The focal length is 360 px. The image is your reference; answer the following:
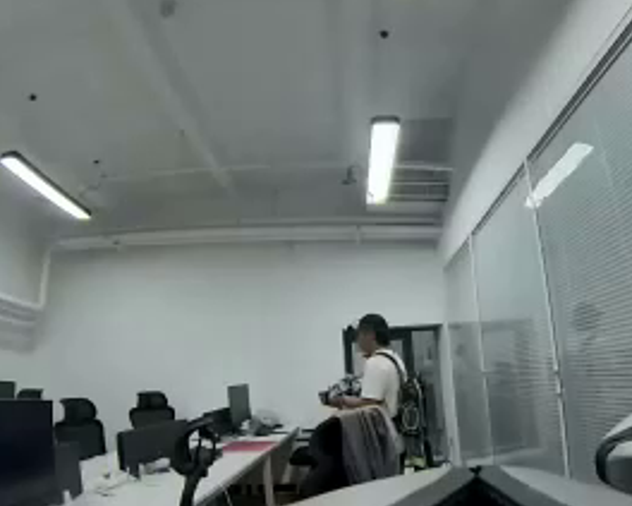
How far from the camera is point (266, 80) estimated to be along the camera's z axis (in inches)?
129.36

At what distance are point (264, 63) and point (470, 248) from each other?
7.892 ft

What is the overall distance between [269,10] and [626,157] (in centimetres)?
266.1

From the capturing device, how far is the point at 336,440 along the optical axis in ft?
3.750

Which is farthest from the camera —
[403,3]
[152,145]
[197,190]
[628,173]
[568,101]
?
[197,190]

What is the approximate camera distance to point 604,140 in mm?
1120

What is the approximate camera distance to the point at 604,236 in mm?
1126

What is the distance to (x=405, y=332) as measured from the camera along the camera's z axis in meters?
4.333

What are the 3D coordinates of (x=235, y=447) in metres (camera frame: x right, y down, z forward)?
(-0.758, 1.575, 2.961)

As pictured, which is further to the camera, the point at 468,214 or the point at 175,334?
the point at 175,334

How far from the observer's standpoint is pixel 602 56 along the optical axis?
3.466 ft

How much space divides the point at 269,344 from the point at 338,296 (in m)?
0.998

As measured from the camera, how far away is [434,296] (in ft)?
14.437

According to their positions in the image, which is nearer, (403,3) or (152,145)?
(403,3)

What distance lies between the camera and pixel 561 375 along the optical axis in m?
1.434

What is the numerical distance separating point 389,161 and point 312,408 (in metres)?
2.878

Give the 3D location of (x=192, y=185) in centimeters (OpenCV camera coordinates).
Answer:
(-155.9, -82.9, 482.1)

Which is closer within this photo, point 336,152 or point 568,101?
point 568,101

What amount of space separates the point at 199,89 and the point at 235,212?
5.847ft

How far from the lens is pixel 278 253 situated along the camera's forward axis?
4.756 metres

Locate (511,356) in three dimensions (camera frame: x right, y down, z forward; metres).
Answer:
(1.246, 0.692, 2.071)

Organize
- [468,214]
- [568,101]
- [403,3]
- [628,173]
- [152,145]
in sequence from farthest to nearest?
[152,145] → [468,214] → [403,3] → [568,101] → [628,173]

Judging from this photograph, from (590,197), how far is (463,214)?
2029 millimetres
